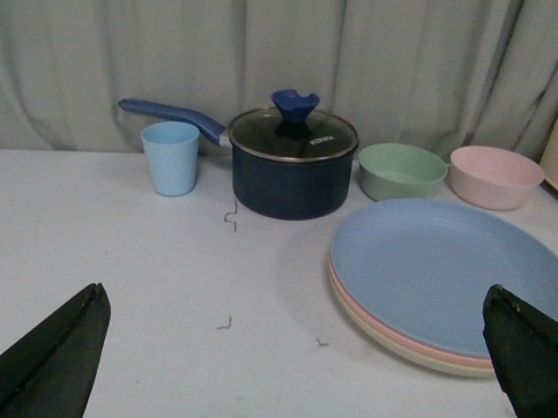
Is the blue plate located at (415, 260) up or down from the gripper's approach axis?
Down.

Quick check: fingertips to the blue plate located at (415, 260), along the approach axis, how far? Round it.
0.32 meters.

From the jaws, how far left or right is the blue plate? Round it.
Right 0.18 meters.

